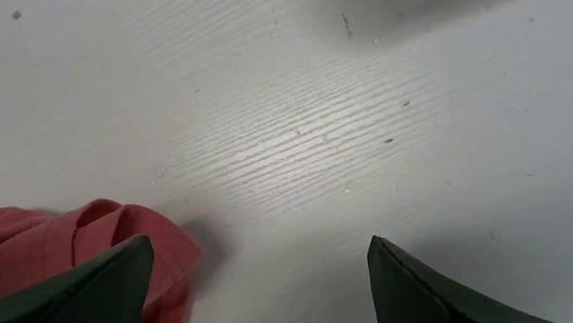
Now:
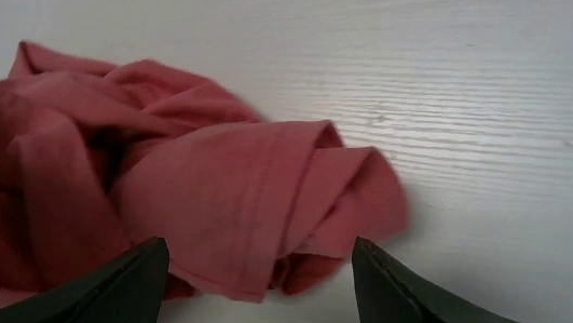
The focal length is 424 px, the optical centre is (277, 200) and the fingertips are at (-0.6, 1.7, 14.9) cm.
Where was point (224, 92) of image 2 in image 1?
[26, 212]
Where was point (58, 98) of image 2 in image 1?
out of view
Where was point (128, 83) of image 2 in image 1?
out of view
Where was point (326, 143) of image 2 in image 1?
[94, 220]
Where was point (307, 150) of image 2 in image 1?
[71, 231]
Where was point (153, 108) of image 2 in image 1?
out of view
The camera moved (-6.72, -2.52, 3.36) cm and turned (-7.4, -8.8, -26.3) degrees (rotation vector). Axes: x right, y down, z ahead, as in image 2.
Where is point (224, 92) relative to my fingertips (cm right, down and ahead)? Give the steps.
In image 1: (26, 212)
Lens distortion: small
Without the rotation = (26, 212) rotated by (7.4, 8.8, 26.3) degrees = (132, 67)
Disparity in x = 132 - 224 = -92 px
Pixels from centre = 132 - 277 = -145 px
Depth = (focal length * move right - pixels from centre * move ahead) / disparity = (424 * (-6.72) - (-145) * 3.36) / (-92) = (-2849.28 - (-487.2)) / (-92) = -2362.08 / (-92) = 25.7 cm
Right of the camera = (x - centre x) * depth / focal length = (224 - 277) * 25.7 / 424 = -3.2 cm
Down from the camera = (y - centre y) * depth / focal length = (92 - 200) * 25.7 / 424 = -6.5 cm
From the fingertips = (right, down, depth) - fingertips = (-3.2, -6.5, 25.7) - (-0.6, 1.7, 14.9) = (-2.6, -8.2, 10.8) cm
Between the fingers? no
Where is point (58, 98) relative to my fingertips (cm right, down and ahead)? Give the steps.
In image 1: out of view, so can't triangulate
Depth by eye: about 22.4 cm
Right of the camera = (x - centre x) * depth / focal length = (58 - 277) * 22.4 / 424 = -11.6 cm
Down from the camera = (y - centre y) * depth / focal length = (98 - 200) * 22.4 / 424 = -5.4 cm
From the fingertips = (right, down, depth) - fingertips = (-11.6, -5.4, 22.4) - (-0.6, 1.7, 14.9) = (-11.0, -7.1, 7.5) cm
Between the fingers? no
